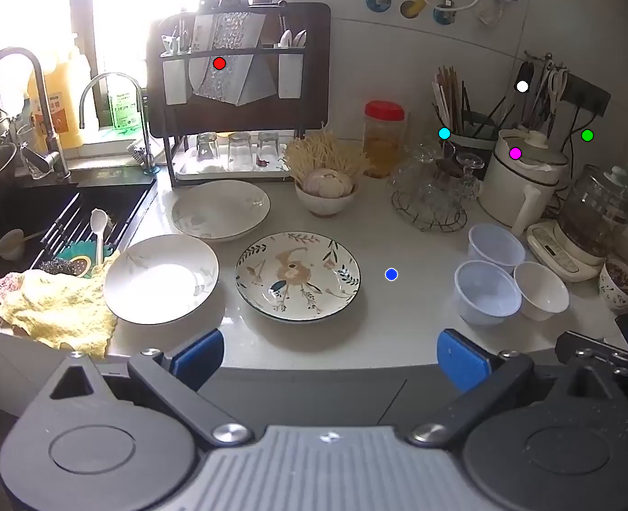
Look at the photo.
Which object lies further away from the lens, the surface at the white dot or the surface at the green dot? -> the surface at the green dot
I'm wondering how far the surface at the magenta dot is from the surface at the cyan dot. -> 7.0 inches
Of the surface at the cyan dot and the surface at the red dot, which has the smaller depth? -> the surface at the red dot
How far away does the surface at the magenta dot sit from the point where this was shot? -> 23.6 inches
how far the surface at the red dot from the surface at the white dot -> 28.5 inches
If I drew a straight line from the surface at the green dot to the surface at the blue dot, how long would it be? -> 35.4 inches
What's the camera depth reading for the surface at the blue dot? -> 21.9 inches
